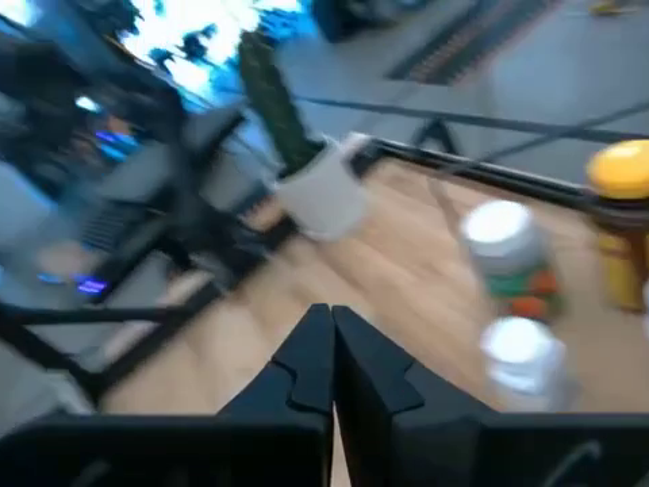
Q1. Is the point at (72,328) or the point at (379,256) the nearer one?
A1. The point at (379,256) is the nearer one.

Q2. Using depth, how far is the point at (72,328) from the point at (402,286)? Report lengths in inches.
A2. Around 27.3 inches.

Q3. which of the point at (407,26) and the point at (402,286) does the camera see from farther away
A3. The point at (407,26) sits farther back.

Q4. Tell me: the point at (415,336) or the point at (294,22), which is nearer the camera?
A4. The point at (415,336) is the nearer one.

Q5. Checking: how far is the point at (294,22) from the point at (407,26)? Report lengths in inches.
A5. Around 67.9 inches, point to point.

Q6. What's the depth to the point at (388,260)? Report lengths in inches.
A6. It's 26.1 inches away.

Q7. Work out how far the point at (388,260) is from the point at (415,336). Report lengths in inches.
A7. That's roughly 6.1 inches.

